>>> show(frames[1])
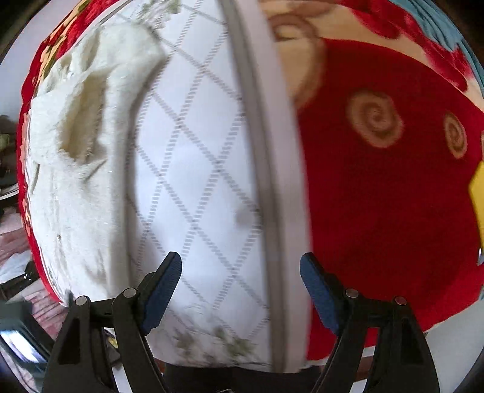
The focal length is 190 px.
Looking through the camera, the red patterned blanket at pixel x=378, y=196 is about 10.2 centimetres away.
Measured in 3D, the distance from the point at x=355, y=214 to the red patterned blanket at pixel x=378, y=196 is 2.1 centimetres.
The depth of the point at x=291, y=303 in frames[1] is 15.1 centimetres.
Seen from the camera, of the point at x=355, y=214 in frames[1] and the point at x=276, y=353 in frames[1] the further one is the point at x=276, y=353 in frames[1].
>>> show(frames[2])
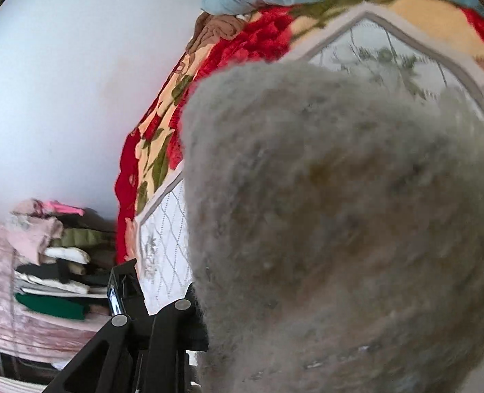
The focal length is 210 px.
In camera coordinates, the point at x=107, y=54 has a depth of 63.7 centimetres.
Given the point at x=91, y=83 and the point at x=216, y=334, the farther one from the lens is the point at x=91, y=83.
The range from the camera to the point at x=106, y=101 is 83.2 centimetres.
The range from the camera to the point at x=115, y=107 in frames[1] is 13.9 centimetres.
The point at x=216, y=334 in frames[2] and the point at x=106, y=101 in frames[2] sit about 116.1 centimetres from each other.
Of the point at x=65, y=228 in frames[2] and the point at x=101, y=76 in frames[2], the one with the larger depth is the point at x=65, y=228 in frames[2].
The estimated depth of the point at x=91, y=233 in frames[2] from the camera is 123.9 centimetres.
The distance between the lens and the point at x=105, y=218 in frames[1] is 16.7 centimetres.
